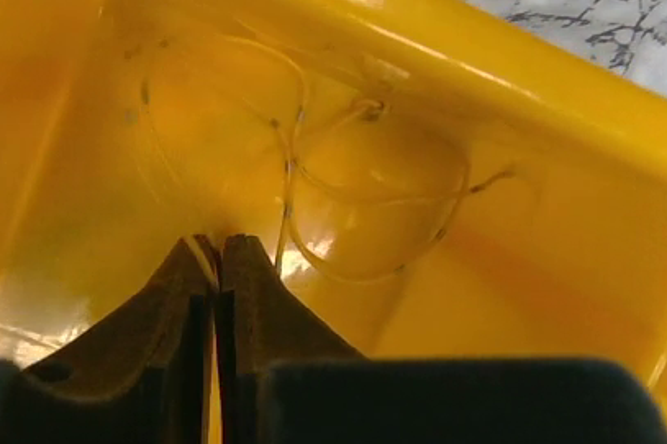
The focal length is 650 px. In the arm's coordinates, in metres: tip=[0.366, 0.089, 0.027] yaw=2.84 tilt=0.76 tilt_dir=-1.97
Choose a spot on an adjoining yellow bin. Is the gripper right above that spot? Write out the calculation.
Adjoining yellow bin: at (128, 61)
Where the gripper would land: (218, 240)
Error right in the image ≈ -0.020 m
Error up in the image ≈ 0.044 m
Image right, in the arm's axes = (cos(yaw), sin(yaw)) = (cos(2.84), sin(2.84)) = (-0.955, 0.297)
Image up, in the arm's axes = (-sin(yaw), cos(yaw)) = (-0.297, -0.955)
Move = error right · image right + error up · image up = -0.020 · (-0.955, 0.297) + 0.044 · (-0.297, -0.955) = (0.006, -0.048) m
Target = tip + move = (0.366, 0.089) + (0.006, -0.048) = (0.372, 0.041) m
Distance to move = √(0.006² + (-0.048)²) = 0.048 m
Lined up (within 0.02 m)? 0.048 ≥ 0.02, so no
